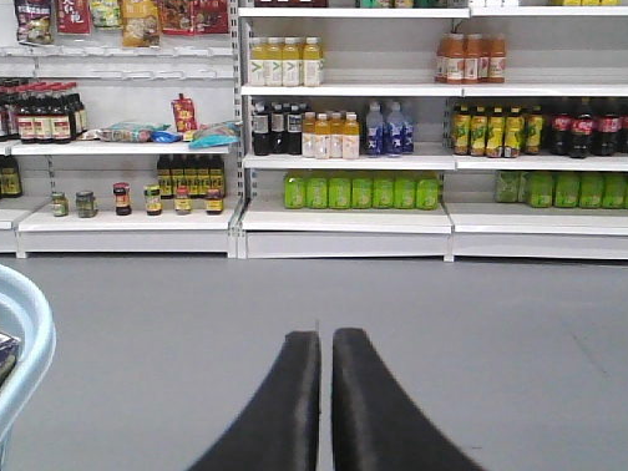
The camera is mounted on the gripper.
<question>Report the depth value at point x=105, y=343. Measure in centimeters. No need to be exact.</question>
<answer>194</answer>
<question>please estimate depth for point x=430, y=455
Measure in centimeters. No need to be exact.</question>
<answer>8</answer>
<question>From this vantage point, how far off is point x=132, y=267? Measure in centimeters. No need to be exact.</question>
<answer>246</answer>
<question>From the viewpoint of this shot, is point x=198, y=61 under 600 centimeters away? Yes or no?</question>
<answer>Yes.</answer>
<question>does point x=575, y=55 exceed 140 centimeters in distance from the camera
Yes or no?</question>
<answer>Yes.</answer>
